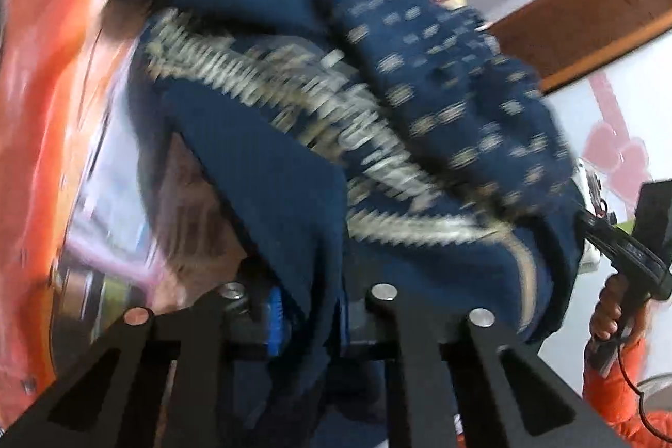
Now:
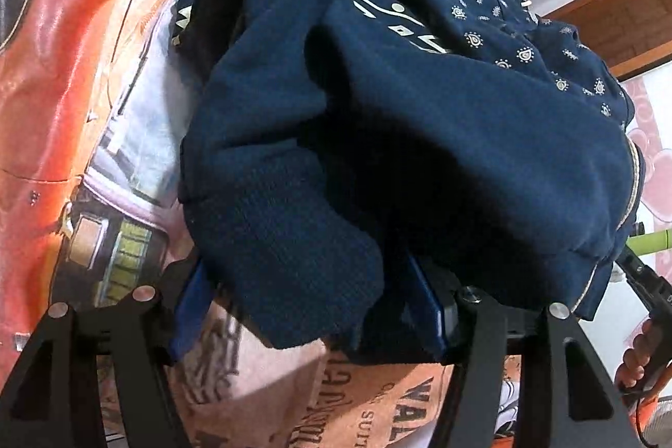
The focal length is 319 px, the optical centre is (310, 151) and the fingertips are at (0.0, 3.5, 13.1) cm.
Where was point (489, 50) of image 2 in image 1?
[419, 103]
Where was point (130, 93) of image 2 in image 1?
[98, 155]
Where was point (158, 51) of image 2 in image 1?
[119, 112]
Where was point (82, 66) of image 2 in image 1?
[52, 131]
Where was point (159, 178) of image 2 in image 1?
[132, 234]
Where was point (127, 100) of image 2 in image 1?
[95, 162]
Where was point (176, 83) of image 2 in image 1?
[139, 142]
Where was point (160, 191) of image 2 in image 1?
[134, 246]
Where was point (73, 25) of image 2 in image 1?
[39, 91]
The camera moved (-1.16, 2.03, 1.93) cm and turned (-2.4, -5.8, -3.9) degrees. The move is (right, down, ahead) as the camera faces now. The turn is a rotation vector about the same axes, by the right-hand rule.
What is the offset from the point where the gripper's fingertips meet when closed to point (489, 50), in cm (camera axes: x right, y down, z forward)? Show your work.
In image 1: (419, 103)
Lens distortion: too large to triangulate
Estimated depth ~ 14.9 cm
Right of the camera ~ 9.8 cm
Down from the camera ~ -5.5 cm
Offset = (right, down, depth) - fingertips = (9.8, -5.5, 14.9) - (0.0, 3.5, 13.1) = (9.8, -9.0, 1.8) cm
Between the fingers? no
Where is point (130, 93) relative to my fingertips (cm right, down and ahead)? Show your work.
In image 1: (98, 155)
Lens distortion: too large to triangulate
Estimated depth ~ 15.7 cm
Right of the camera ~ -10.1 cm
Down from the camera ~ -3.3 cm
Offset = (right, down, depth) - fingertips = (-10.1, -3.3, 15.7) - (0.0, 3.5, 13.1) = (-10.1, -6.8, 2.6) cm
Between the fingers? no
